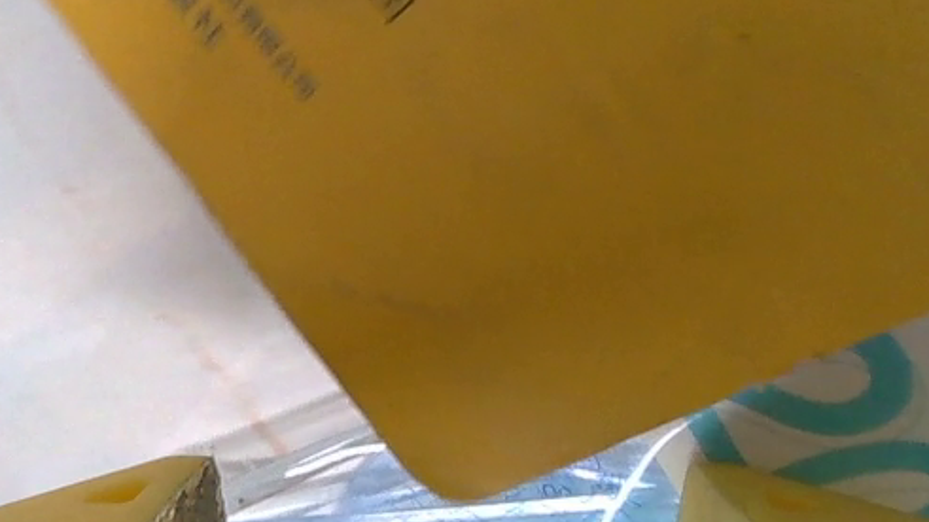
Checking alignment with the yellow book near x=593, y=95: does the arm go left or right?
right
